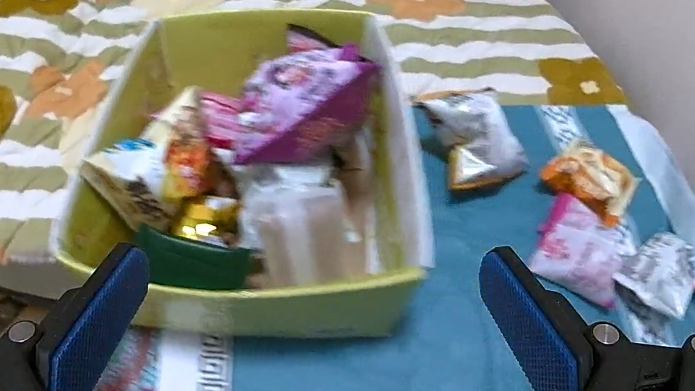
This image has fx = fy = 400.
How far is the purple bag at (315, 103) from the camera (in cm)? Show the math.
Real size ≈ 11.0 cm
Edges: (241, 106), (367, 101)
Apparent size = √((367 - 241)² + (106 - 101)²) = 126 px
Depth = focal length · real size / apparent size = 400 · 11.0 / 126 = 34.9 cm
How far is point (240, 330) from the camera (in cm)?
29.5
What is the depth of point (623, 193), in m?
0.369
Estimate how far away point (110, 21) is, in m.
1.013
